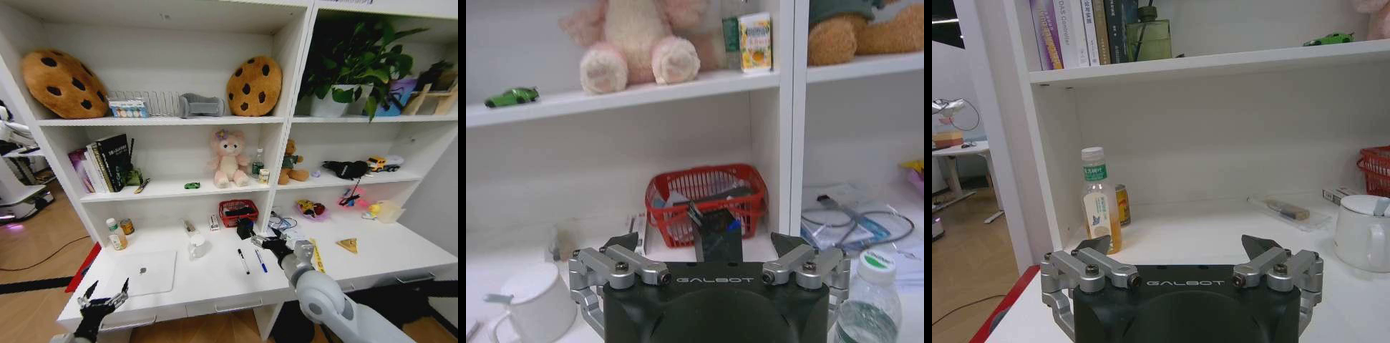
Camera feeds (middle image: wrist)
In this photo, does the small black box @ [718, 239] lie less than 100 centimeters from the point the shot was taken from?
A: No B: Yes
B
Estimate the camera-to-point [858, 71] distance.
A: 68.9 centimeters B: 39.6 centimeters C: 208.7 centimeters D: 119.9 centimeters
B
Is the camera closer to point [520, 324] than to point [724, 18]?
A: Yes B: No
A
